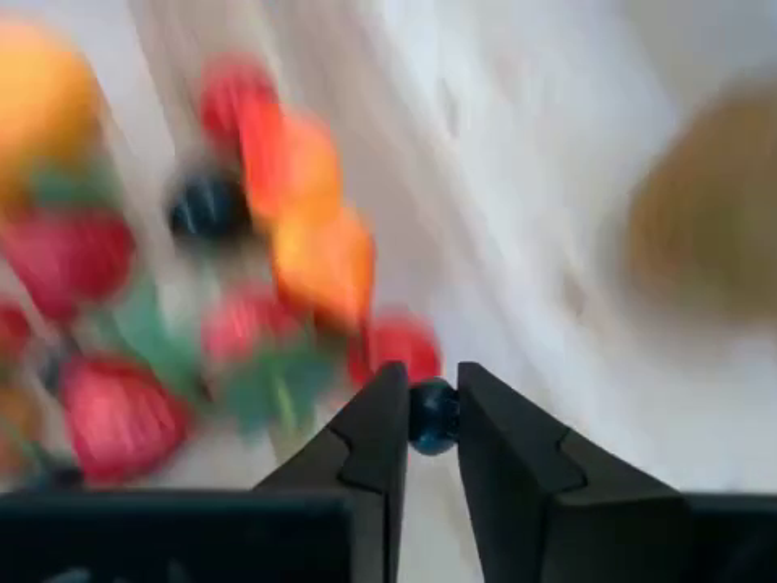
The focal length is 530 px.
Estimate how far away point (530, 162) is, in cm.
18.3
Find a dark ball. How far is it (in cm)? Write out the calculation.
Position in the image: (434, 395)
Edges: (434, 379), (434, 454)
Size in pixels = 454 - 379 = 75 px
True size: about 1.4 cm
Distance = focal length * true size / size in pixels = 530 * 1.4 / 75 = 9.9 cm
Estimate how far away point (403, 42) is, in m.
0.196
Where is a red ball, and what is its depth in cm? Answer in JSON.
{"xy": [237, 80], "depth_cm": 16.0}
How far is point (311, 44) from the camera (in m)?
0.194
